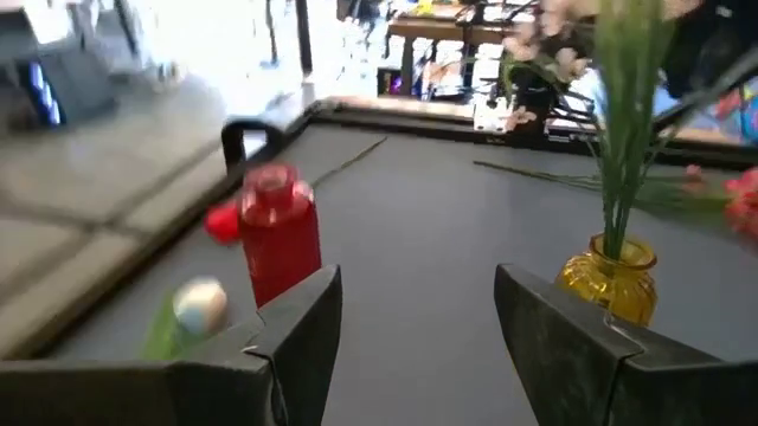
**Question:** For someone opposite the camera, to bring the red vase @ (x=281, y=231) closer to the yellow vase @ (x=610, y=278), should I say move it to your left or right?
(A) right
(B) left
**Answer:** B

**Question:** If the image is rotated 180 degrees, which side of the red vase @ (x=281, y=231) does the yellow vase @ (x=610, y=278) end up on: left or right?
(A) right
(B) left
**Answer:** B

